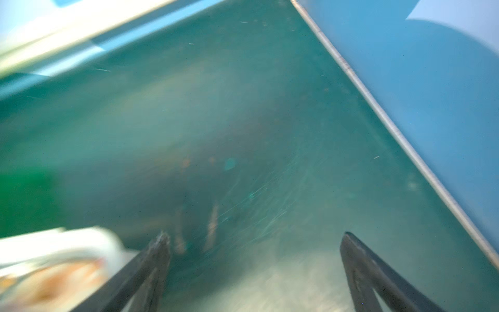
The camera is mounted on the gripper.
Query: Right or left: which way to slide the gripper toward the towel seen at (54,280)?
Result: left
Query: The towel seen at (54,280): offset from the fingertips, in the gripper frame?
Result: left: 163 mm, then down: 73 mm, then forward: 24 mm
